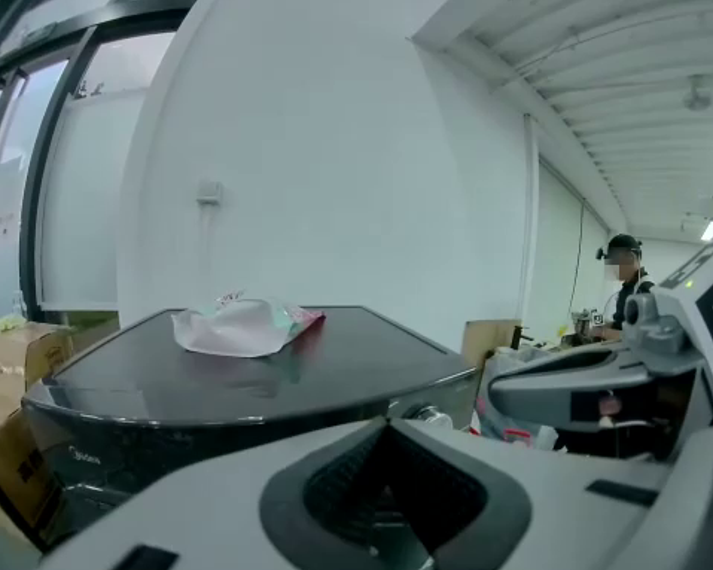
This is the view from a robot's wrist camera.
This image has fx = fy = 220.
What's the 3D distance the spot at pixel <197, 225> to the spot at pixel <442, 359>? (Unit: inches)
37.3
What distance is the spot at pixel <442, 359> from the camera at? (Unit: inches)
11.8
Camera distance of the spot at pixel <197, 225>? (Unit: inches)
30.7
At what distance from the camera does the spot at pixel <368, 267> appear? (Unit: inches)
39.6
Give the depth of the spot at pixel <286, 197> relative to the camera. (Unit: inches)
34.4
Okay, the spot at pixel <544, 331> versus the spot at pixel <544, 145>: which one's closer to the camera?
spot at pixel <544, 145>
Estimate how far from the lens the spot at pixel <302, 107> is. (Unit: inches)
33.3
